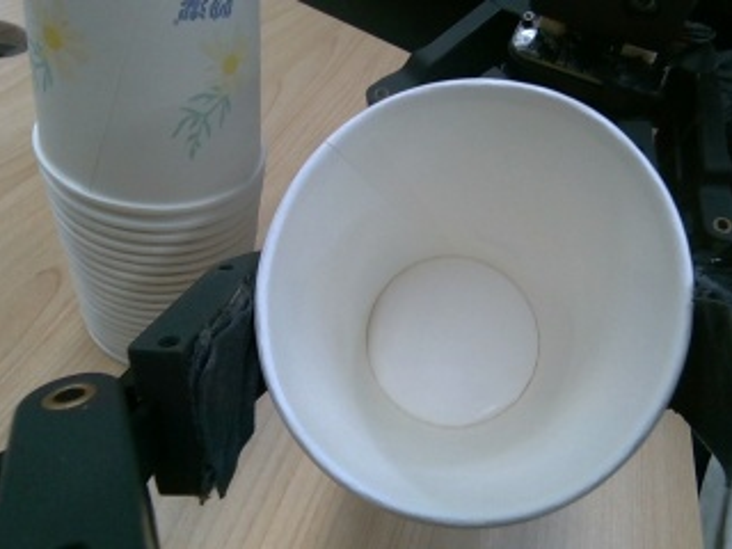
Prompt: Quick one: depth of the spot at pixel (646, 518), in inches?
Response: Around 9.4 inches.

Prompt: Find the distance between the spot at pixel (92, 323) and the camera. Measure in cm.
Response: Around 21.9 centimetres.

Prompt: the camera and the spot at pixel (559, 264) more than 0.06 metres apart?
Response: Yes.

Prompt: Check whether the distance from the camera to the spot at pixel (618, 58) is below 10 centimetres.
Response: No.

